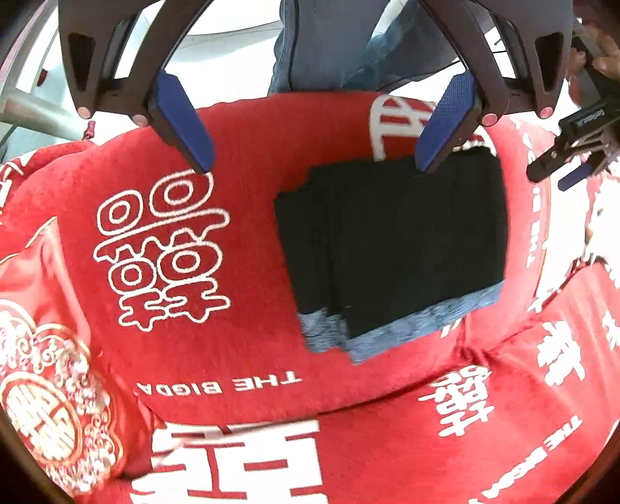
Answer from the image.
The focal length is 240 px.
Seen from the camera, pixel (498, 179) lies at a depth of 233 millimeters.
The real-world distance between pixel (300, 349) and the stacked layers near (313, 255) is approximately 154 millimeters.
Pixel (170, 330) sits 237 millimeters from the camera.
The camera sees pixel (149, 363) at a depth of 240 millimeters.
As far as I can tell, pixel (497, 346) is 386 millimeters from the camera.
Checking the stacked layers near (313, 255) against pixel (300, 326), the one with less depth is the stacked layers near (313, 255).
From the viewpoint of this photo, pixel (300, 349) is 284 millimeters away.
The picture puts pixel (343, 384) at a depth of 321 millimeters.
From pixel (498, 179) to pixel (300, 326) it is 316 millimeters.
